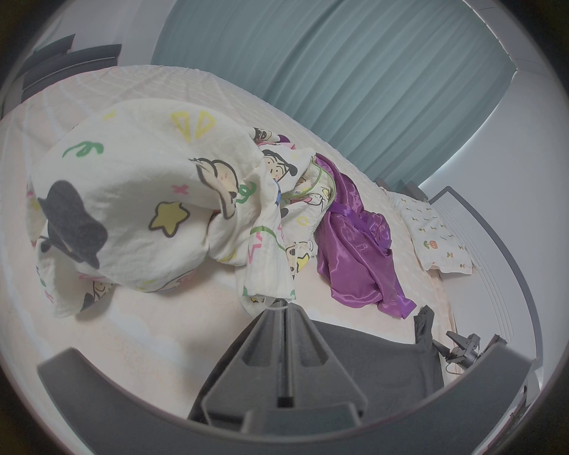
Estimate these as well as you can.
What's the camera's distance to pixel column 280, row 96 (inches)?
Around 43 in

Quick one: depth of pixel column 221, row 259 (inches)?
Around 4 in

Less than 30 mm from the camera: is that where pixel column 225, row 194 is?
No

